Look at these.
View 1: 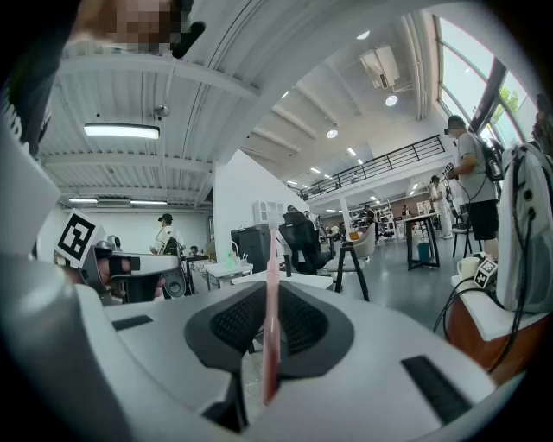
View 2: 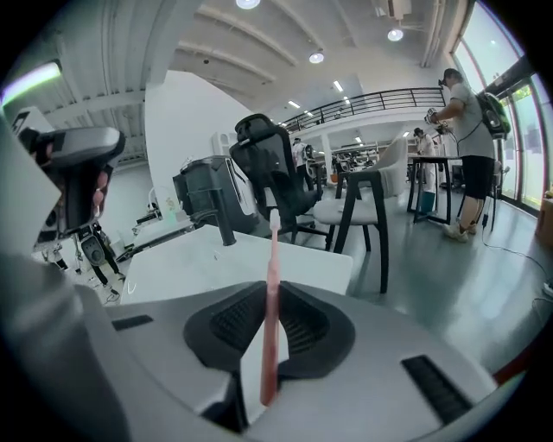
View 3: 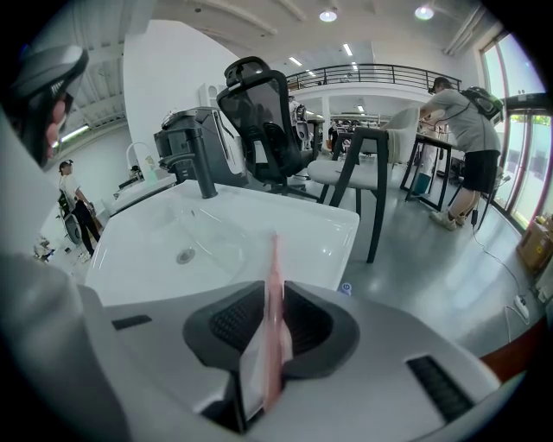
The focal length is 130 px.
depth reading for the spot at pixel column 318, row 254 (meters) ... 0.15
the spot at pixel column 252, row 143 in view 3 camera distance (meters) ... 0.80
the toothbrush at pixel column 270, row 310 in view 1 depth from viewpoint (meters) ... 0.10
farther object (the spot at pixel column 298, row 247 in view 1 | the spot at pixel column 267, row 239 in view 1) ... spot at pixel column 267, row 239 in view 1
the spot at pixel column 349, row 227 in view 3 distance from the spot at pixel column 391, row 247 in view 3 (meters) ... 0.81
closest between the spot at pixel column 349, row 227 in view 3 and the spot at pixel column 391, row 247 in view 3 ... spot at pixel column 349, row 227 in view 3
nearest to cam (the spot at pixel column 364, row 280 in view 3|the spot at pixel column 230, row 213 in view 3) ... spot at pixel column 230, row 213 in view 3
